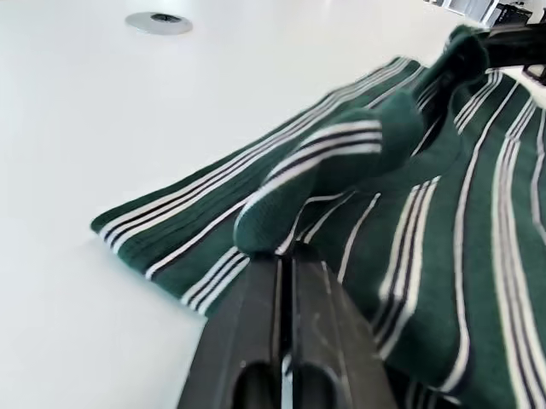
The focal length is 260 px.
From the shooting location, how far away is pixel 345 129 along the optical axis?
7.9 cm

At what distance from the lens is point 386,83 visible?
0.858 feet

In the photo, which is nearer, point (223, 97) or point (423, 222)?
point (423, 222)

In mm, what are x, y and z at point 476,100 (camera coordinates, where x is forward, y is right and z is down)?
(252, 193, -120)

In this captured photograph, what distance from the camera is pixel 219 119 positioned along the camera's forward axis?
18.1 centimetres

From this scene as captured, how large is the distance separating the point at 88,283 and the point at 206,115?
0.426ft

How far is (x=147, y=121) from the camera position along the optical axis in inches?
6.50

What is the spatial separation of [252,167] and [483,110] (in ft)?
0.76

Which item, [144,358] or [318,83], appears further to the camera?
[318,83]

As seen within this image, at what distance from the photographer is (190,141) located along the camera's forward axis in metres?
0.16

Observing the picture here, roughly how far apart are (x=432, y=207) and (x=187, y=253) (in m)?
0.11

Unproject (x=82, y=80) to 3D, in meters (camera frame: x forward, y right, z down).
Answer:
(0.181, -0.138, -0.100)

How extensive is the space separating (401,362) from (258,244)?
62 millimetres

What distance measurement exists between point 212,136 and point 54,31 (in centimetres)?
19.8

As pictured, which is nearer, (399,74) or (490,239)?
(490,239)

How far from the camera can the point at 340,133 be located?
0.08m

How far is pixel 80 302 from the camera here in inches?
3.81

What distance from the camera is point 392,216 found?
10.8 cm

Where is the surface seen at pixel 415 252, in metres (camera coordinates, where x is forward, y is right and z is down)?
(0.097, 0.051, 0.011)

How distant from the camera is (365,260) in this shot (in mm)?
93

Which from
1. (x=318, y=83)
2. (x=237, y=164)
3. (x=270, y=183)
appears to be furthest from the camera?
(x=318, y=83)

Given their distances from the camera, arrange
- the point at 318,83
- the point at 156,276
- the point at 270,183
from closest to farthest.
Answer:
the point at 270,183 < the point at 156,276 < the point at 318,83
